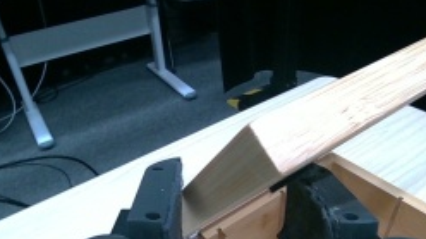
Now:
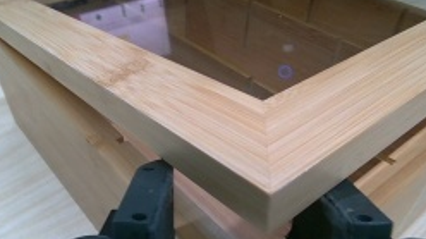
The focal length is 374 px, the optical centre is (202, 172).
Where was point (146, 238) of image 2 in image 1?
on the gripper
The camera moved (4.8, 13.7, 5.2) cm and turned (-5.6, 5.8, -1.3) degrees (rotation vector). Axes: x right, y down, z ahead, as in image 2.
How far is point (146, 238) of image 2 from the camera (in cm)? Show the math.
Match in image 1: it moves with the camera, so can't triangulate
Depth by eye ≈ 7.2 cm
